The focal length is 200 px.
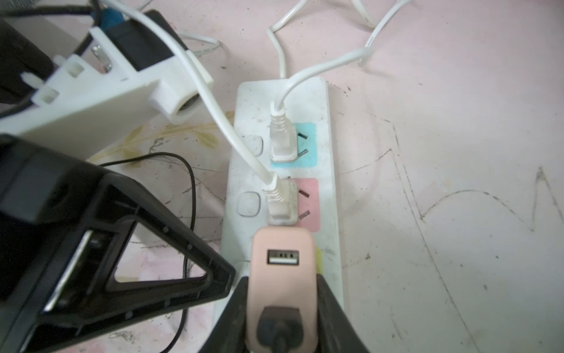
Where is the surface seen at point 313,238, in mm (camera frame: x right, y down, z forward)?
(14, 24, 78)

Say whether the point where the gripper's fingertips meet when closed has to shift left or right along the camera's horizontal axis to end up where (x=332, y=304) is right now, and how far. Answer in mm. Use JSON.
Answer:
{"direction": "right", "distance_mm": 19}

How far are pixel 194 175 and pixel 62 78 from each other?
0.350 feet

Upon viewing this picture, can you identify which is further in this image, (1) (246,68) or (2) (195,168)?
(1) (246,68)

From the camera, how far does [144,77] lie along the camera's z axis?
3.87 inches

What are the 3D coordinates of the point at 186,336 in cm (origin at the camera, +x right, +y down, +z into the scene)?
(-6.8, 11.2, 14.6)

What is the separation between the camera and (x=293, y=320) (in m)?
0.061

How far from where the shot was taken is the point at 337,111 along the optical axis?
0.622 feet

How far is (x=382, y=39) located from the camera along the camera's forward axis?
0.697 ft

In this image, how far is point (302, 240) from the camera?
7.8 centimetres

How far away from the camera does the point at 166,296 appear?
0.098m

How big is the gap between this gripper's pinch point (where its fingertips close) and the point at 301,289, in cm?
2.7

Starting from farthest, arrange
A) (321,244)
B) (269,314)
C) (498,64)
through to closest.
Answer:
(498,64)
(321,244)
(269,314)

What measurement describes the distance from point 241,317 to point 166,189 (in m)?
0.150

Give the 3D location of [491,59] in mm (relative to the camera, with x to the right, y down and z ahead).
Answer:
(205, -103, 190)

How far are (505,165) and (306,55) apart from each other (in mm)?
199

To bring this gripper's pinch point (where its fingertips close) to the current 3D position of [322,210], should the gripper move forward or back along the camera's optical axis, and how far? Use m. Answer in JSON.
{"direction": "forward", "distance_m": 0.038}

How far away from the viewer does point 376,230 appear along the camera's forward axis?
153 mm

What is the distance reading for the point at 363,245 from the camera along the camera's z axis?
15.1 cm

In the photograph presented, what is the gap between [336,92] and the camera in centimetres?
19.7

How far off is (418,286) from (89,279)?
7.44 inches

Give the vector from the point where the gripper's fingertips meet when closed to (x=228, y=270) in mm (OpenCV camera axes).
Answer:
(-31, 3, 24)

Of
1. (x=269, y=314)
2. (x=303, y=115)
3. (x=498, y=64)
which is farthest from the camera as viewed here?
(x=498, y=64)

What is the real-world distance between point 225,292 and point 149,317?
0.126ft

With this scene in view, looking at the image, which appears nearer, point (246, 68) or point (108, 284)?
point (108, 284)

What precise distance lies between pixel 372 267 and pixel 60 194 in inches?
6.82

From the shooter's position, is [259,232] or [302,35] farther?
[302,35]
